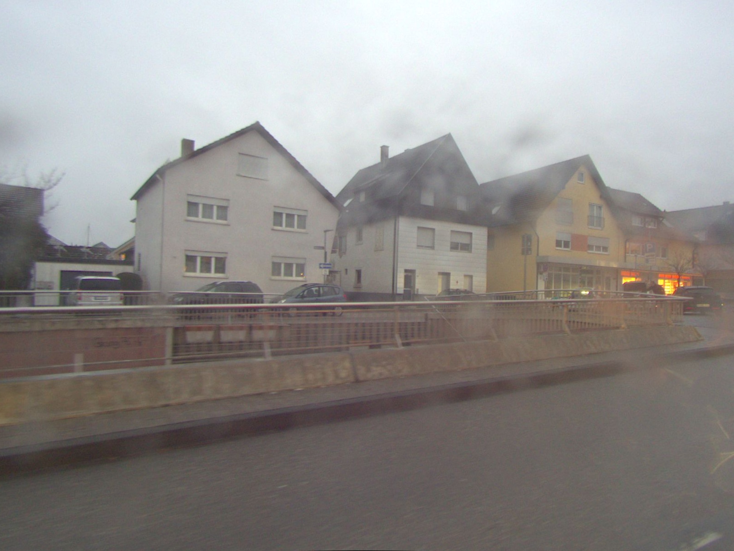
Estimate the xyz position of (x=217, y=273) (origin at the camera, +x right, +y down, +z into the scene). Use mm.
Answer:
(-8005, -103, 24137)

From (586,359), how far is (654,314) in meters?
3.99

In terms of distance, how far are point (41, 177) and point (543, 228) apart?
34.4 meters

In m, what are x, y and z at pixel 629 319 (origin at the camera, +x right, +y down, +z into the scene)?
(5.85, 0.94, 10.07)

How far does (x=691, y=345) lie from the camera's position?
9.76 meters

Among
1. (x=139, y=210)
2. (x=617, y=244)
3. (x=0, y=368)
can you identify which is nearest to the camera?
(x=0, y=368)

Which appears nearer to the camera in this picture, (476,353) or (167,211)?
(476,353)

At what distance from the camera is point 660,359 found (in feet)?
28.6

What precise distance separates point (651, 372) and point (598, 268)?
1486 inches

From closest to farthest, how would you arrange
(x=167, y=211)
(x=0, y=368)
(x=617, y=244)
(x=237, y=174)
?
(x=0, y=368), (x=167, y=211), (x=237, y=174), (x=617, y=244)

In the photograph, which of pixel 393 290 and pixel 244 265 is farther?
pixel 393 290

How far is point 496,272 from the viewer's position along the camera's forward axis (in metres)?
40.7

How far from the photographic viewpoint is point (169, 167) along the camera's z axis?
22.8 metres

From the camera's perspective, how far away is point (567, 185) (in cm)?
3904

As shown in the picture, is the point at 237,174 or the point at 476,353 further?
the point at 237,174

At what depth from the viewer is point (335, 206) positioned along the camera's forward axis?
1115 inches

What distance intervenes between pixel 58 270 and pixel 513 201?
34053 mm

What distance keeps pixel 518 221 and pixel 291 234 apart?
2112 centimetres

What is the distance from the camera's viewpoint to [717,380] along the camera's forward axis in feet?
23.1

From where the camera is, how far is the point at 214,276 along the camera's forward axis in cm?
2405

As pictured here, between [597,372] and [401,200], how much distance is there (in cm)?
2535

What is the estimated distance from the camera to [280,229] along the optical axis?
2628 cm

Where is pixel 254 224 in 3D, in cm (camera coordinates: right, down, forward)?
(-630, -275, 2534)
